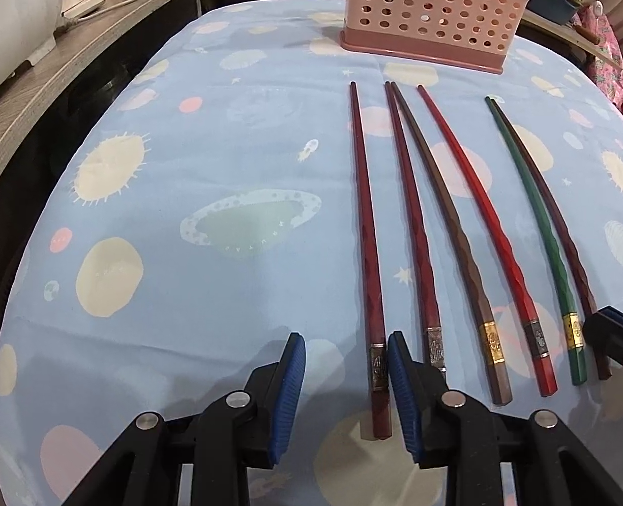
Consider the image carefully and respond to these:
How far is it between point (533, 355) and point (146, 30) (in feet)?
2.198

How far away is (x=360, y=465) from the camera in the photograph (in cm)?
10.2

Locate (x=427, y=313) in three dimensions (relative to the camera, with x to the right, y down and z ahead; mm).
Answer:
(52, 27, 132)

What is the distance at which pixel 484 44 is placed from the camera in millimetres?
240

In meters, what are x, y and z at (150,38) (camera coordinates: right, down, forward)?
(-0.314, -0.397, 0.425)

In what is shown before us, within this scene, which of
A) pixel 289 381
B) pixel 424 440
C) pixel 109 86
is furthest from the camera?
pixel 109 86

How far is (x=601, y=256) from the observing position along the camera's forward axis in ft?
0.477

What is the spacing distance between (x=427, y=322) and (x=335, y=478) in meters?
0.078

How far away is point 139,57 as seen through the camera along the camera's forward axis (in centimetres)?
43.6

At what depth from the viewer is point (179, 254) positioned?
0.150 meters

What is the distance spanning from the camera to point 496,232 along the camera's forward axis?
0.152 m

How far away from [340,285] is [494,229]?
3.69 inches

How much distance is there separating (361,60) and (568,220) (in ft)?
0.730

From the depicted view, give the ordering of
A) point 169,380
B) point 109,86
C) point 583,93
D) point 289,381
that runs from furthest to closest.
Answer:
point 109,86 → point 583,93 → point 169,380 → point 289,381

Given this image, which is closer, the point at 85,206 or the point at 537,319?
the point at 537,319

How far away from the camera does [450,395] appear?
7.3cm

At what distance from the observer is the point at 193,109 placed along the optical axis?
0.694 ft

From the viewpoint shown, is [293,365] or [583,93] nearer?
[293,365]

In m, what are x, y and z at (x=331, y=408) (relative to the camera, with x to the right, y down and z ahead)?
(0.007, 0.062, 0.115)

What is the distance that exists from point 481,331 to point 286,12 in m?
0.439

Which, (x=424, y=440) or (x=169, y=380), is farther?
(x=169, y=380)

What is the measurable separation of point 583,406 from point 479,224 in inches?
4.78

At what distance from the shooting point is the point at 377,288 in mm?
139
